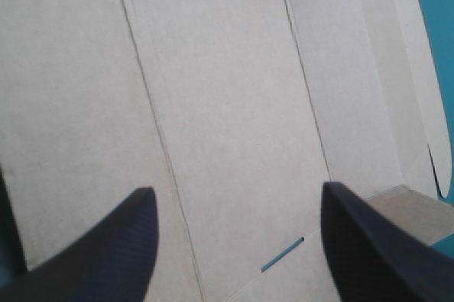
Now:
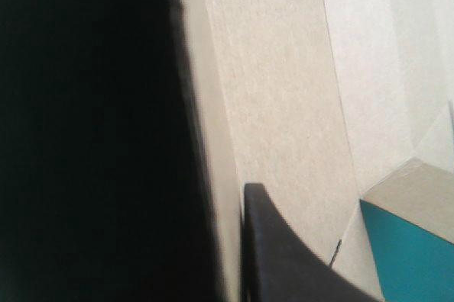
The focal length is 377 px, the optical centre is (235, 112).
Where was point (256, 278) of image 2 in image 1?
on the gripper
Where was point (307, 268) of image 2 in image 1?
on the gripper
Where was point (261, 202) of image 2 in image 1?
on the gripper
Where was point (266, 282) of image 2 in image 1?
on the gripper
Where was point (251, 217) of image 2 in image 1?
on the gripper
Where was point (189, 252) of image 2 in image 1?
on the gripper
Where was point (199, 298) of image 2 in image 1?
on the gripper
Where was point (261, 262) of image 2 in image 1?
on the gripper
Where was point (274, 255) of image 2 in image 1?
on the gripper
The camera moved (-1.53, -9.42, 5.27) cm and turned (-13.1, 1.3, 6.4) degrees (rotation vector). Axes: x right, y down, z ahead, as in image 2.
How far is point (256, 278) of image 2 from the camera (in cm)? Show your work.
Match in image 1: it moves with the camera, so can't triangulate
Estimated depth ≈ 7.1 cm
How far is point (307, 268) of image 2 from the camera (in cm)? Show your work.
Match in image 1: it moves with the camera, so can't triangulate
Estimated depth ≈ 7.2 cm
